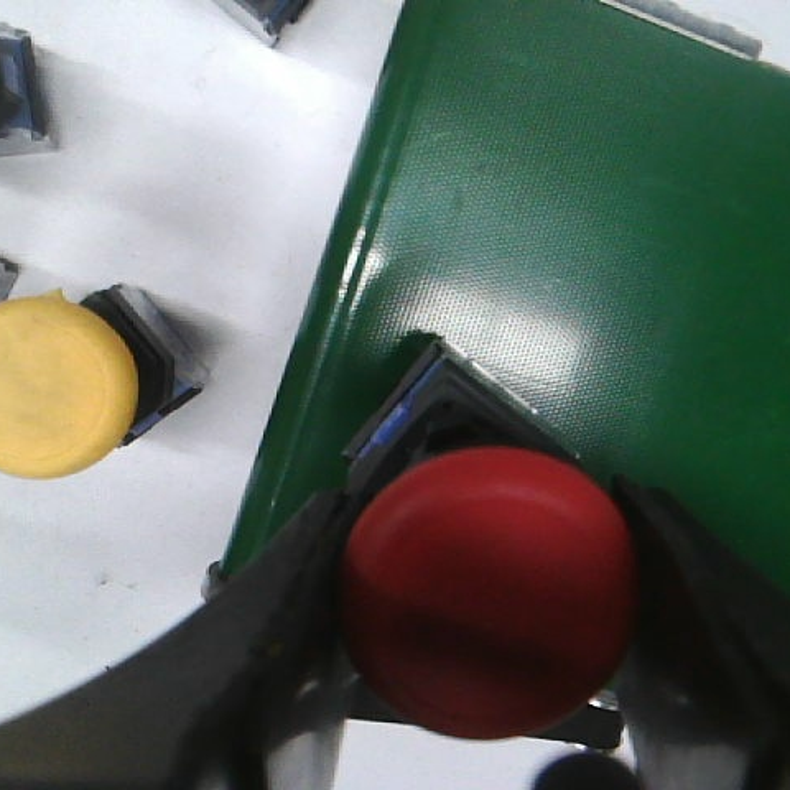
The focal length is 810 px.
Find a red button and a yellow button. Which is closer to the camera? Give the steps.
Red button: at (489, 591), depth ≈ 10.1 cm
Yellow button: at (41, 384), depth ≈ 16.9 cm
Compare the depths: 10.1 < 16.9
Answer: red button
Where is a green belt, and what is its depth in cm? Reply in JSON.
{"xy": [729, 297], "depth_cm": 19.0}
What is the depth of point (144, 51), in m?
0.234
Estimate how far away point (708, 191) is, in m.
0.188
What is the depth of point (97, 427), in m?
0.171
